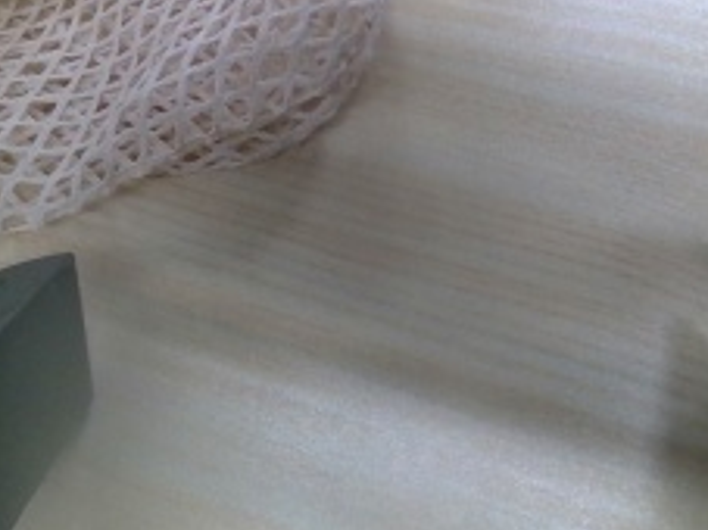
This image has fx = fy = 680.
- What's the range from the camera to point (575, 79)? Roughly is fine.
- 13cm
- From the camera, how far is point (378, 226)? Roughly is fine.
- 11cm
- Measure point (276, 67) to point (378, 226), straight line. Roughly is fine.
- 3cm
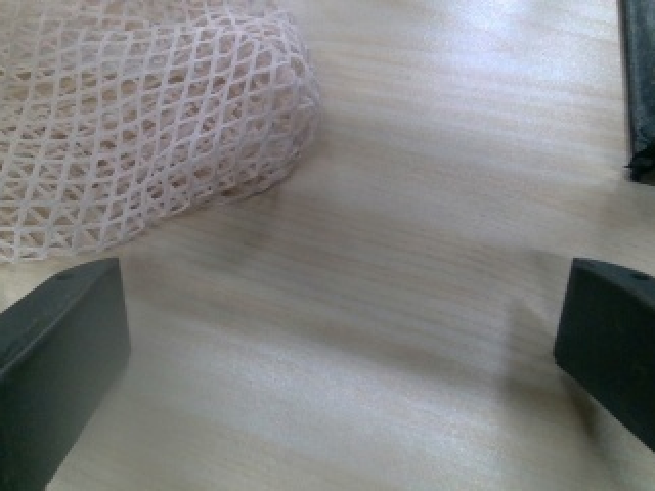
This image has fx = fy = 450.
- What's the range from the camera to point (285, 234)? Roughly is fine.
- 11cm
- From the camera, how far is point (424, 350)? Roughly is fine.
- 10cm
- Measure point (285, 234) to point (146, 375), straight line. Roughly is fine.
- 5cm
